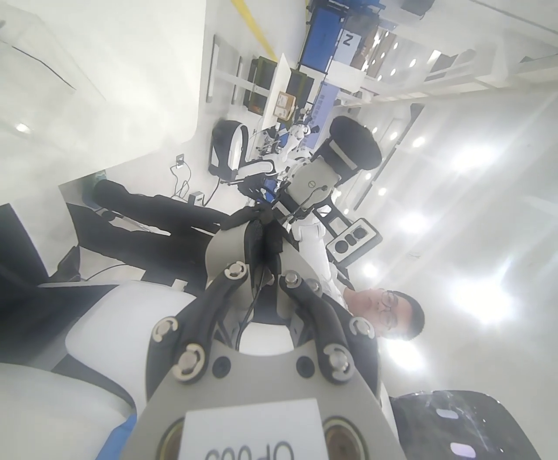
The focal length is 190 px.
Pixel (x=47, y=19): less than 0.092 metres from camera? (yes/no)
No
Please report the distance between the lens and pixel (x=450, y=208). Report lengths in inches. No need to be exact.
163 inches
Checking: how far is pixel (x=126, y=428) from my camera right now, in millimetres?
295 millimetres
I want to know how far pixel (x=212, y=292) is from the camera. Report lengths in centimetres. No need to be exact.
8 centimetres
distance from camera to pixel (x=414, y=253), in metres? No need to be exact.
4.67 metres
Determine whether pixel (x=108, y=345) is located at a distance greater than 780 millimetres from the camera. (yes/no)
No
